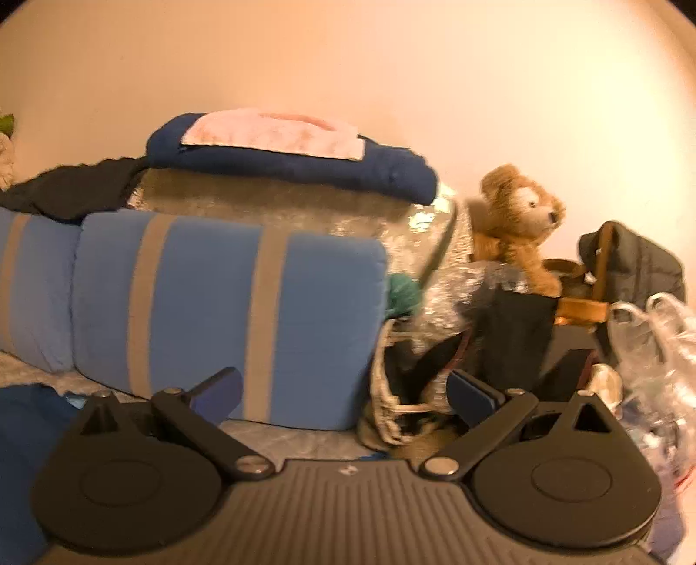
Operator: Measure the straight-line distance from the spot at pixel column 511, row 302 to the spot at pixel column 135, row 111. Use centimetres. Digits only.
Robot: 94.6
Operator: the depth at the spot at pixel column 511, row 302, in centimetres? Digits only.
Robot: 46.1
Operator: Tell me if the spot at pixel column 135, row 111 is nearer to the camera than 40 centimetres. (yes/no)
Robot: No.
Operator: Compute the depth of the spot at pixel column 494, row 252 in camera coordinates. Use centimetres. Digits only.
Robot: 66.8
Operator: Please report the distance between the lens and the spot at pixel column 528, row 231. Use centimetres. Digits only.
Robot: 62.6
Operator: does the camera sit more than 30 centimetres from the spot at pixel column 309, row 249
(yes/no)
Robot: Yes.
